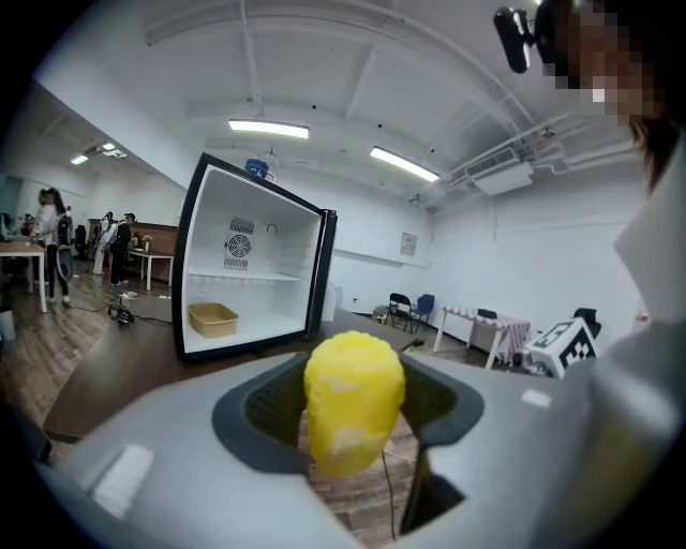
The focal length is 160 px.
* **estimated depth of the surface at x=423, y=267:** 15 ft
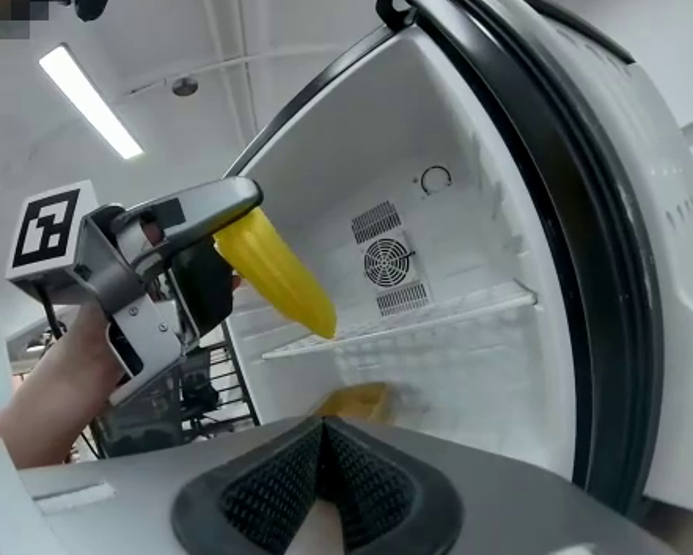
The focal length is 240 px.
* **estimated depth of the surface at x=179, y=172:** 7 ft
